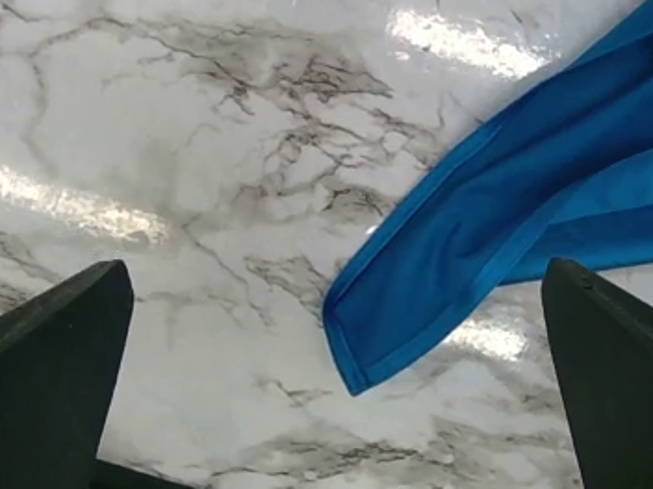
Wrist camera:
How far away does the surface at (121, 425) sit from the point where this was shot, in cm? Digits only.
35.6
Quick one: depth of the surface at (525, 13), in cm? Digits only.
30.9
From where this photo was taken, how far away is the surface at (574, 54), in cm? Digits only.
31.2
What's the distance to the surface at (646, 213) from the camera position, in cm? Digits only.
31.5
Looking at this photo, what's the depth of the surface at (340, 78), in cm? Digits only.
31.8
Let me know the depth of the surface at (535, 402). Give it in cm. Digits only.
34.7
